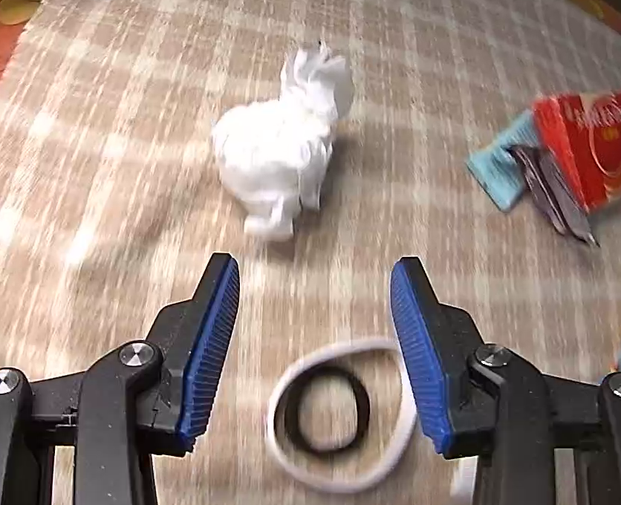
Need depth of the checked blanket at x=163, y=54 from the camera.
Close to 20.3 centimeters.
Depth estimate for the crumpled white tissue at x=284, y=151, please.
Estimated at 17.5 centimeters.
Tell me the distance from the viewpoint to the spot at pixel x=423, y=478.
The spot at pixel x=423, y=478 sits about 18.4 centimeters away.
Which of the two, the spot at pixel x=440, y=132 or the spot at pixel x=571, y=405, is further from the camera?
The spot at pixel x=440, y=132 sits farther back.
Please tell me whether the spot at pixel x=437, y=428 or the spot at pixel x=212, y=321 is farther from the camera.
The spot at pixel x=212, y=321, I'd say.
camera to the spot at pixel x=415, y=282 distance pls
Approximately 10.7 centimeters.
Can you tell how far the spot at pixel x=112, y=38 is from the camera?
I'd say 19.6 centimeters.
